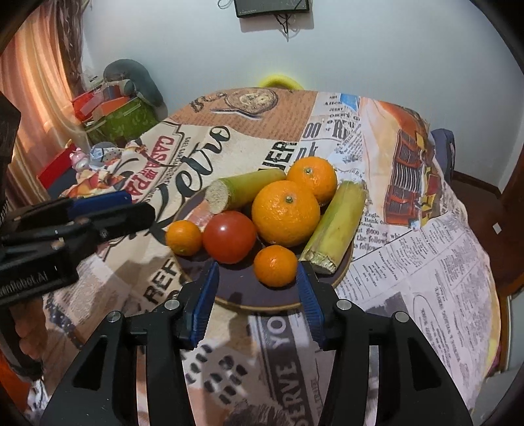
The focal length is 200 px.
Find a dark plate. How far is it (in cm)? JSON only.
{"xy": [241, 290], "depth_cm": 16.2}
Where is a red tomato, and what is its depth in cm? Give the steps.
Pixel: (230, 234)
Edge pixels: (208, 222), (249, 251)
Apparent size = sqrt((249 - 208)^2 + (251 - 222)^2) = 50 px
Actual size ≈ 4.4 cm
Distance = focal length * actual size / apparent size = 200 * 4.4 / 50 = 17.6 cm
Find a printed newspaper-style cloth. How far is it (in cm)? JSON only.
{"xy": [255, 369], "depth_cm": 12.7}
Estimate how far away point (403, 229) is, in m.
0.192
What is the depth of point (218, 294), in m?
0.154
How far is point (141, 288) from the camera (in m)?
0.185
